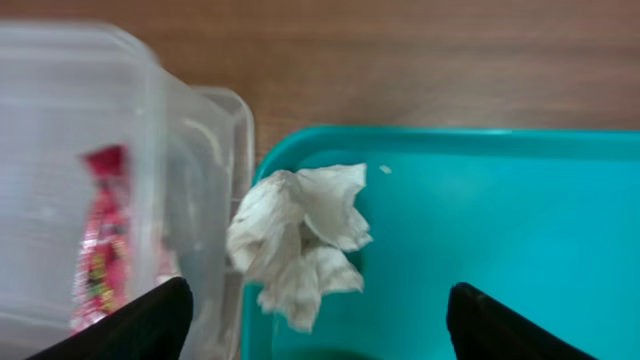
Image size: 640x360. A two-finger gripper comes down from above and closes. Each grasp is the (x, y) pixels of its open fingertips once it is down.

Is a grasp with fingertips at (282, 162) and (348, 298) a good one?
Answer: Yes

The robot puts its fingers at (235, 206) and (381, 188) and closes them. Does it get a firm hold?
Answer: Yes

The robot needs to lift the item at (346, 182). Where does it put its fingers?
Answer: [[263, 173], [347, 301]]

